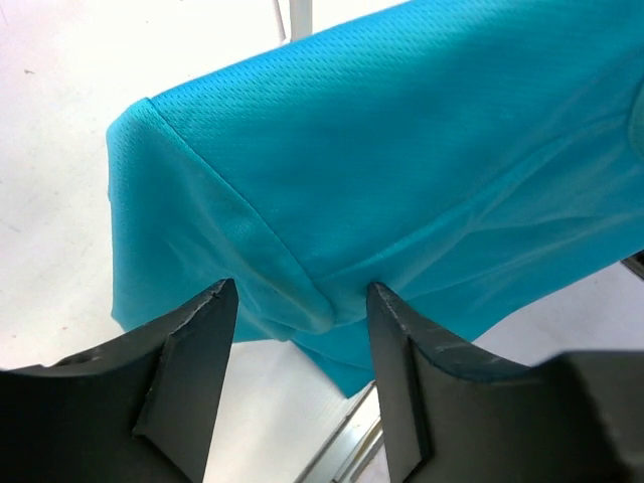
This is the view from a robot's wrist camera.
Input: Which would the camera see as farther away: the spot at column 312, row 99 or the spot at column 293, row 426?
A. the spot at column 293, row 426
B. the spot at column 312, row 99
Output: A. the spot at column 293, row 426
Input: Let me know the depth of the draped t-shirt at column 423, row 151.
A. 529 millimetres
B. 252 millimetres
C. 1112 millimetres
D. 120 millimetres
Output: D. 120 millimetres
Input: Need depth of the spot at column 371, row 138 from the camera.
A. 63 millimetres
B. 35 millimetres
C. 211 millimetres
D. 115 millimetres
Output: D. 115 millimetres
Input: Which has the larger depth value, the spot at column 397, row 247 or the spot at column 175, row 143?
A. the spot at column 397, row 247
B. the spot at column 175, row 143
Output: A. the spot at column 397, row 247
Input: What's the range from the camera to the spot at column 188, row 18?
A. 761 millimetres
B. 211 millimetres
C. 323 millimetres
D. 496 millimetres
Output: D. 496 millimetres
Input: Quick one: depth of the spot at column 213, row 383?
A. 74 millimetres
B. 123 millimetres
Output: B. 123 millimetres
